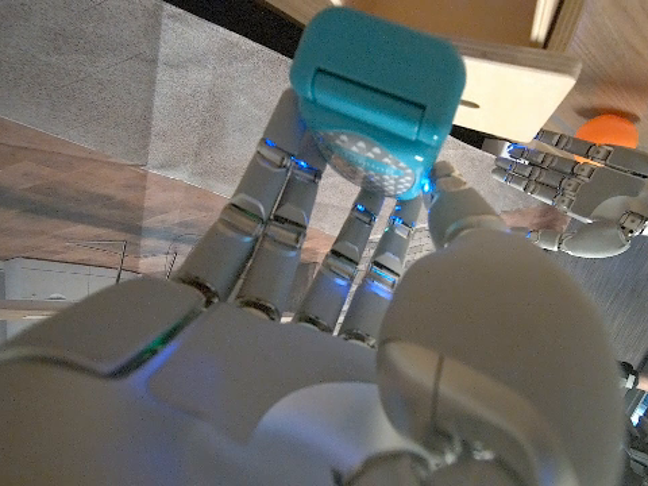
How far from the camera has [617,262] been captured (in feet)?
5.000

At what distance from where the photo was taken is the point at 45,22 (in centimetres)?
37.8

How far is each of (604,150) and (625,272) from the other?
1822 millimetres

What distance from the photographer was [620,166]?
1.032 ft

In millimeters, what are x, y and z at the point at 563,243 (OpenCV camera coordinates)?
(311, 1, 353)

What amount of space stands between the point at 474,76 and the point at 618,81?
312 mm

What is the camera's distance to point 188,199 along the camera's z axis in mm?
493

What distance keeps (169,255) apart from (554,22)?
0.527 meters

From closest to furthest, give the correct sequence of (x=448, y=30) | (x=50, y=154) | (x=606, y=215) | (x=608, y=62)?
(x=448, y=30)
(x=608, y=62)
(x=606, y=215)
(x=50, y=154)

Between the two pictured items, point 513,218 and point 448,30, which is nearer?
point 448,30

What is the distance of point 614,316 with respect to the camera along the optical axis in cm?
151.8

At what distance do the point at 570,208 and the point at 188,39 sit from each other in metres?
0.540

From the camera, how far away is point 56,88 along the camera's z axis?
39.8cm

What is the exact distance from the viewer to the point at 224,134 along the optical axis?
1.580 feet

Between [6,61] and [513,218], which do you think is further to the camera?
[513,218]

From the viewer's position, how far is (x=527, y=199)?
0.851 meters

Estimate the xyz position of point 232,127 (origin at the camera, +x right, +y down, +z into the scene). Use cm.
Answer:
(-13.6, -16.3, 48.3)
